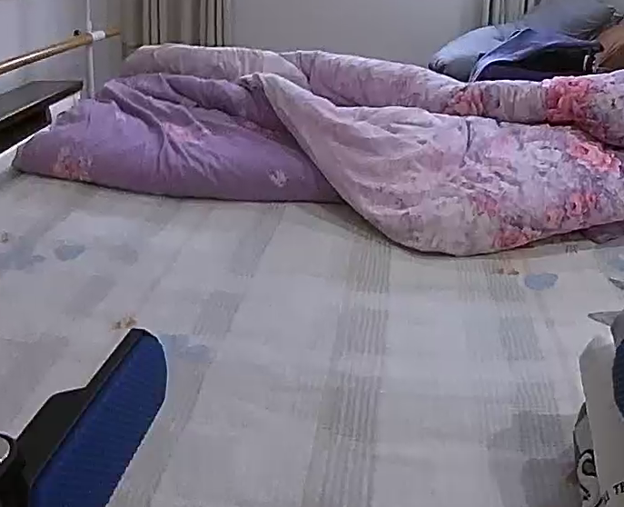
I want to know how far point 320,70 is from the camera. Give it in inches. Approx. 59.0 in.
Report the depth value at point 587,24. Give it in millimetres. Approx. 2332 mm.
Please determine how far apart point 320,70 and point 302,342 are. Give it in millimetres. Approx. 989 mm.
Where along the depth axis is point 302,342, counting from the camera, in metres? Approx. 0.742 m.
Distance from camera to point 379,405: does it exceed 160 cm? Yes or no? No.
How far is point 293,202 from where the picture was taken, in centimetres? Approx. 110.5 cm.
